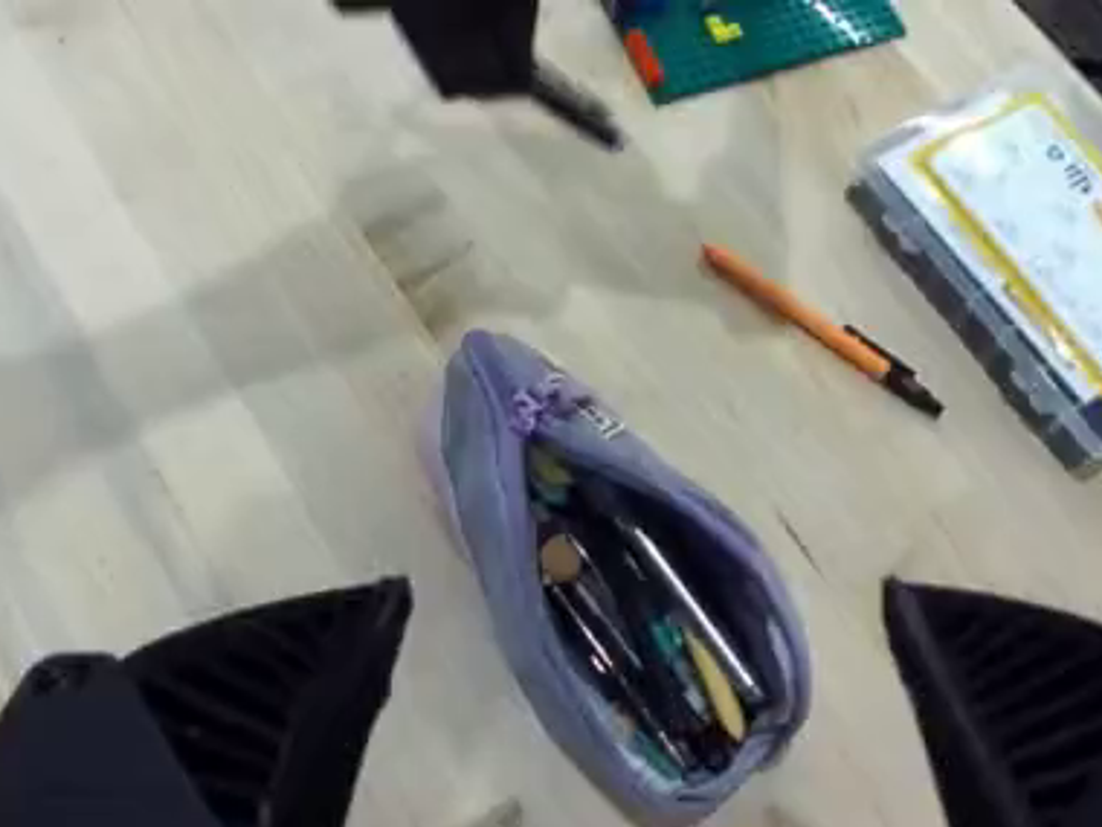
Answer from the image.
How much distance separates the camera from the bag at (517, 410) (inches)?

15.7in

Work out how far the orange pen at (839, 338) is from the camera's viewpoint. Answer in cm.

52.7cm

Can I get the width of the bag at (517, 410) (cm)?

9.8cm

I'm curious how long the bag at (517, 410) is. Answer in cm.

20.5cm

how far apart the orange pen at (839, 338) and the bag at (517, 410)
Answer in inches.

7.9in

